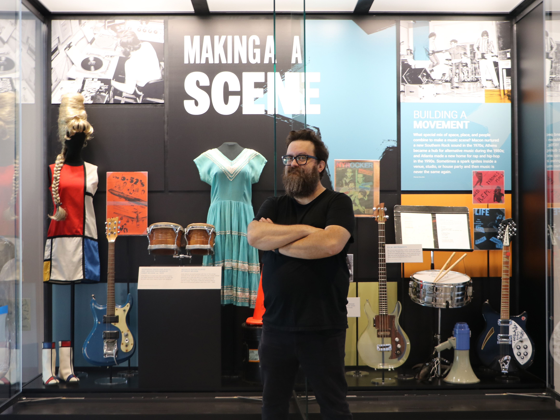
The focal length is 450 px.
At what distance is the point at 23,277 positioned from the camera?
12.0ft

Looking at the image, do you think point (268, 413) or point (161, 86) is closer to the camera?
point (268, 413)

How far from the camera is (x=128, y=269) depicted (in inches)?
156

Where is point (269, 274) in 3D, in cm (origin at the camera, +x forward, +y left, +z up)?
(213, 5, -31)

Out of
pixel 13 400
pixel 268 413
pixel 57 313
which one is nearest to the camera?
pixel 268 413

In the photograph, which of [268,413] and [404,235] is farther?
[404,235]

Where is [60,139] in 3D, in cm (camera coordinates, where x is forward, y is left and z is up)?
(391, 191, 61)

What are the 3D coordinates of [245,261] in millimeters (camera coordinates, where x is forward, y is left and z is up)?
(3757, 293, -432)

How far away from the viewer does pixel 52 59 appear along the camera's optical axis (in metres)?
3.99

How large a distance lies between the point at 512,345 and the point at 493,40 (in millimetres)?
2654

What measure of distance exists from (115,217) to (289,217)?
210 centimetres

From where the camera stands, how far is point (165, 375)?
3400mm

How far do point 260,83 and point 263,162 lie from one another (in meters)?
0.73

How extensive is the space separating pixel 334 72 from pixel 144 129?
5.78ft

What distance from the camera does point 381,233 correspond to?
3627 millimetres

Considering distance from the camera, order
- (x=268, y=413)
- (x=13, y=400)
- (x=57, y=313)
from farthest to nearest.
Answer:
(x=57, y=313) > (x=13, y=400) > (x=268, y=413)

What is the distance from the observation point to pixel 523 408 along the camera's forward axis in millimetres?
3087

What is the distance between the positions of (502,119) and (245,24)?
8.10 feet

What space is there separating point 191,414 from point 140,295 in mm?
965

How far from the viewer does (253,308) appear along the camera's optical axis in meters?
3.86

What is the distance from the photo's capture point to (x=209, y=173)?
391 cm

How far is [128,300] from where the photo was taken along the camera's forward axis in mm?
3674

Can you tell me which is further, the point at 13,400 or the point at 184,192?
the point at 184,192
